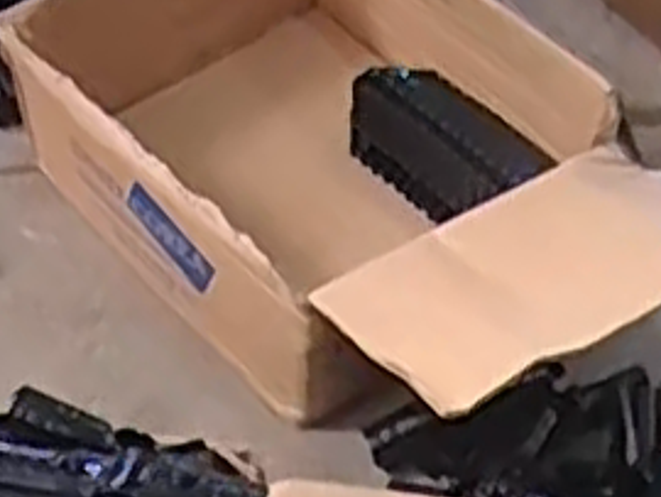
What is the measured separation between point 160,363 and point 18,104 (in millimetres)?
227

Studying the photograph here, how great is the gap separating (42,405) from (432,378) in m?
0.194

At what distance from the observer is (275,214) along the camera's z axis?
39.89 inches

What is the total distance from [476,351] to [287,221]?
29.7 centimetres

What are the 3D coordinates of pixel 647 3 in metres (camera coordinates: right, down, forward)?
(0.249, -0.192, 1.130)

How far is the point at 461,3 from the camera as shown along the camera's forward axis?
105.3 centimetres

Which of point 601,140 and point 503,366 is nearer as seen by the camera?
point 503,366

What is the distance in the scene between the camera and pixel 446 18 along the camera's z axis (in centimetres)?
106.5

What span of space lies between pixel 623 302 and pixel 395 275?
130mm

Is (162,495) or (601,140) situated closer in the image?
(162,495)

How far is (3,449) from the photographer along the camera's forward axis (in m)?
0.689

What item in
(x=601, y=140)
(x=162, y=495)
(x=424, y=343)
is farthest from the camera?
(x=601, y=140)

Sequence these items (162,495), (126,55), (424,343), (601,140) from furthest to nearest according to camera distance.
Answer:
1. (126,55)
2. (601,140)
3. (424,343)
4. (162,495)

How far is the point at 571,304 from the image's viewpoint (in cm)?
75.6

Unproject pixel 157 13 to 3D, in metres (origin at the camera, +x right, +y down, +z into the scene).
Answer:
(-0.126, -0.171, 1.060)

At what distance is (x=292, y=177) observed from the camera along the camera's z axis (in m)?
1.035

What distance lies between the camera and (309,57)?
3.642ft

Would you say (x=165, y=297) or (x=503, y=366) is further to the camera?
(x=165, y=297)

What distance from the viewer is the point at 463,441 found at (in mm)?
882

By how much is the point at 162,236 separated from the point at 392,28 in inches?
11.32

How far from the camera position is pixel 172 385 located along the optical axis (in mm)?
964

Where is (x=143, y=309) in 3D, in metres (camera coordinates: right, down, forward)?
(-0.127, 0.042, 0.980)

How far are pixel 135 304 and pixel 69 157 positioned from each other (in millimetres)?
112
